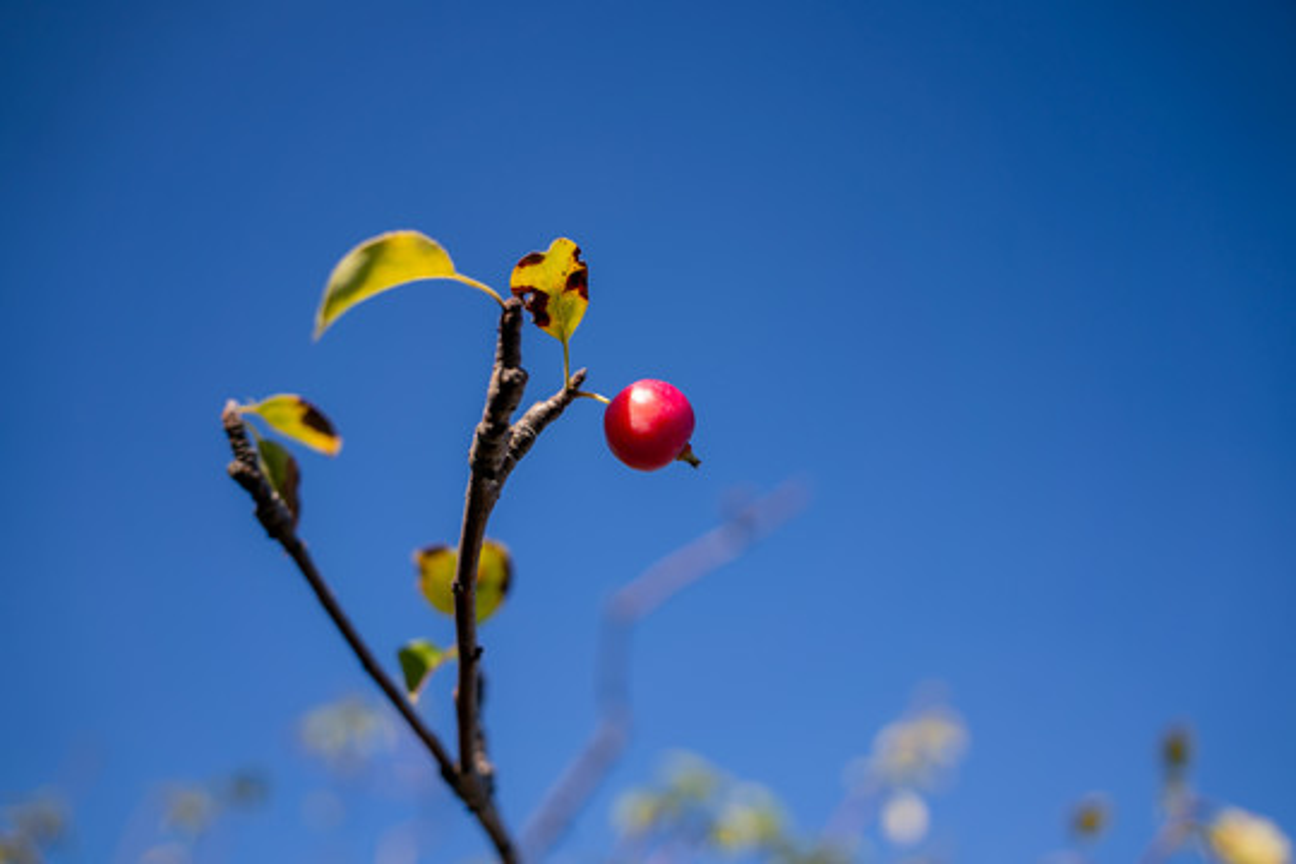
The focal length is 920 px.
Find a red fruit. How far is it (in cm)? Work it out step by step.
Location: (649, 426)
Opposite edges: (610, 404), (697, 462)
Apparent size = sqrt((697 - 610)^2 + (462 - 404)^2) = 105 px
Actual size: about 2.7 cm
Distance from the camera = focal length * actual size / apparent size = 920 * 2.7 / 105 = 23.7 cm
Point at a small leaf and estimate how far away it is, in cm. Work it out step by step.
Location: (385, 272)
Opposite edges: (325, 291), (447, 253)
Apparent size = sqrt((447 - 325)^2 + (291 - 253)^2) = 128 px
Actual size: about 2.7 cm
Distance from the camera = focal length * actual size / apparent size = 920 * 2.7 / 128 = 19.4 cm
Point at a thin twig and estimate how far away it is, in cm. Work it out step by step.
Location: (478, 510)
Opposite edges: (469, 802), (517, 303)
Apparent size = sqrt((517 - 469)^2 + (802 - 303)^2) = 501 px
Actual size: about 10.4 cm
Distance from the camera = focal length * actual size / apparent size = 920 * 10.4 / 501 = 19.1 cm
